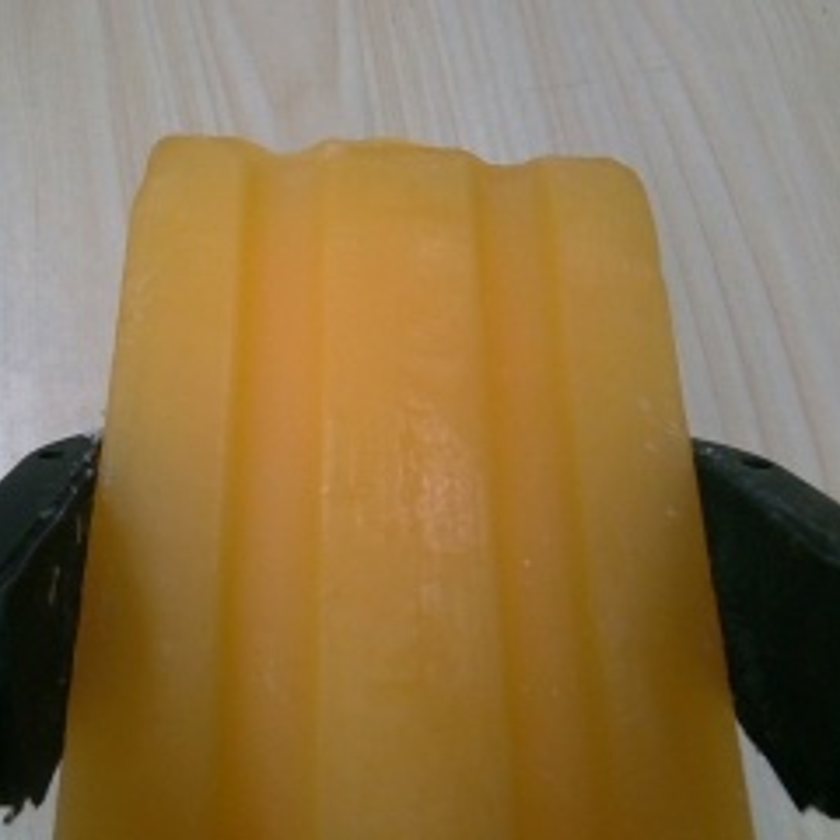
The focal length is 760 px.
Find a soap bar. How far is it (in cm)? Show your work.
Position in the image: (400, 649)
Endpoints: (99, 488), (694, 488)
Span in the image = 694 − 99 = 595 px
Real span ≈ 6.5 cm
Distance from the camera = focal length × real span ÷ span in the image = 760 × 6.5 ÷ 595 = 8.3 cm
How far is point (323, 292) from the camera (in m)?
0.089
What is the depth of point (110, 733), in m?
0.075
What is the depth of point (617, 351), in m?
0.088
